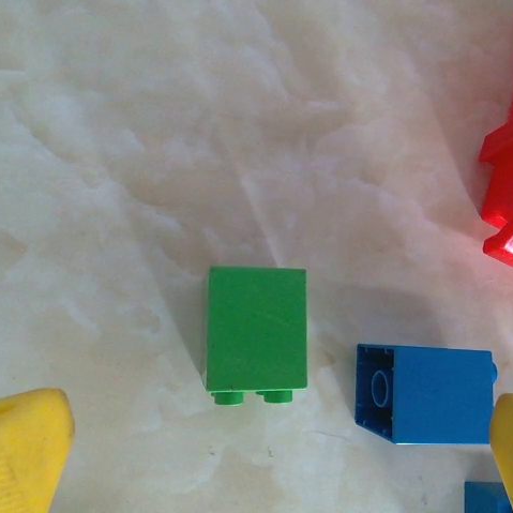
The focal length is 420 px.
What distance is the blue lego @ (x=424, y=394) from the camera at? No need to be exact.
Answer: 6 inches
